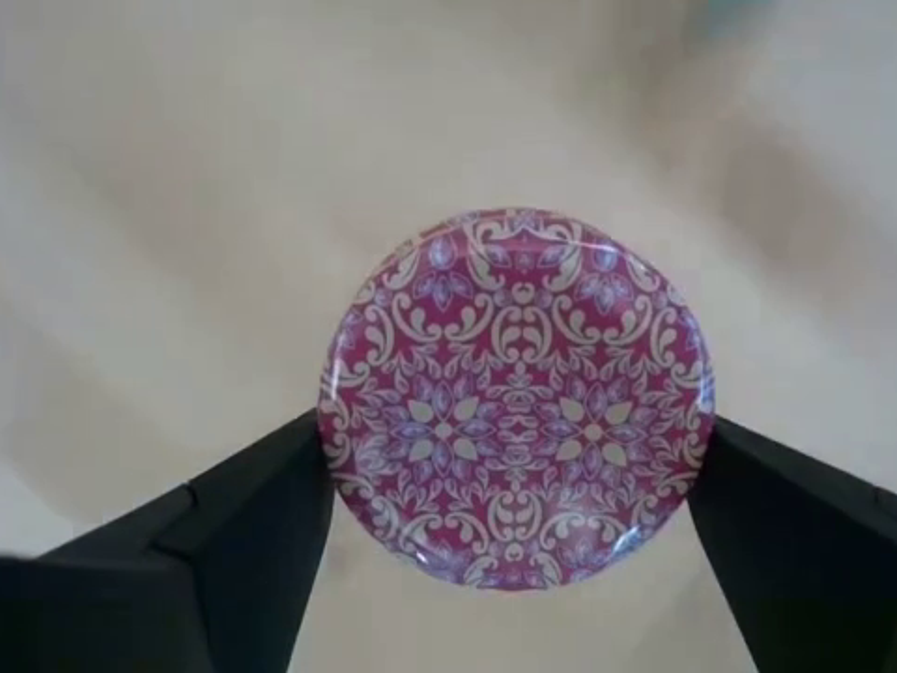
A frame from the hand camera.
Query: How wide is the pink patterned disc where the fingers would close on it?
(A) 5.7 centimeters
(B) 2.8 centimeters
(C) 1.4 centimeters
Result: A
